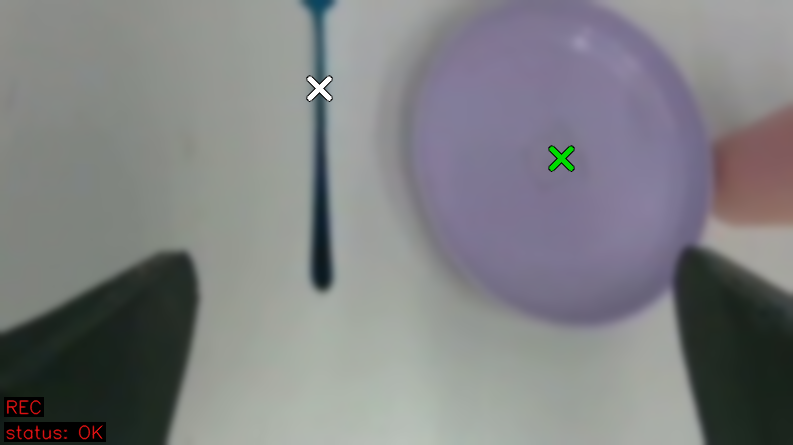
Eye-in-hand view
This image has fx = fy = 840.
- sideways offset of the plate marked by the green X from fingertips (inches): right by 3
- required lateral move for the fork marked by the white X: left
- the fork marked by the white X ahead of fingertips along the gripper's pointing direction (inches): 10
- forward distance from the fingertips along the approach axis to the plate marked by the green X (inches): 10
